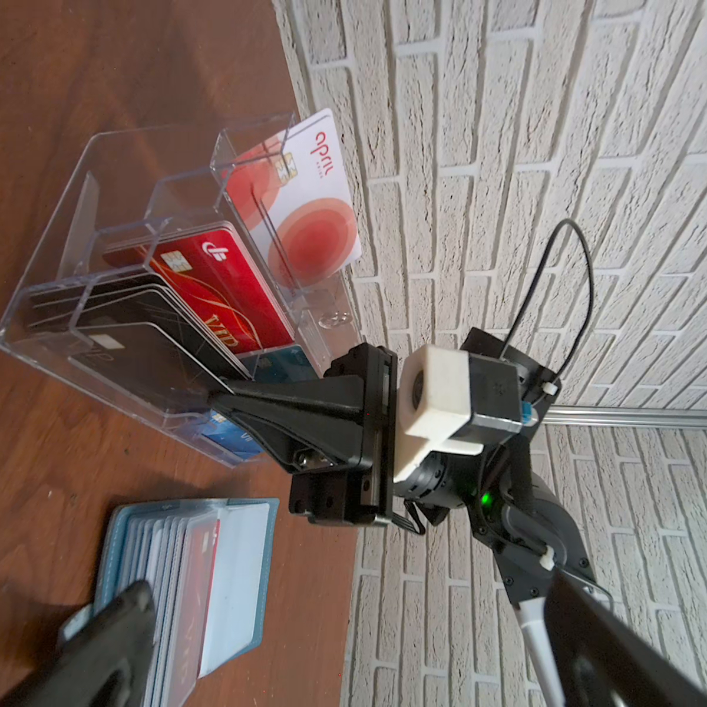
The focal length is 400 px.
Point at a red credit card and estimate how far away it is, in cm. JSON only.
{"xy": [207, 266], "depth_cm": 17.4}
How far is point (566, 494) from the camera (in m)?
0.870
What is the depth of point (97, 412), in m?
0.190
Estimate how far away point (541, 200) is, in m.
0.528
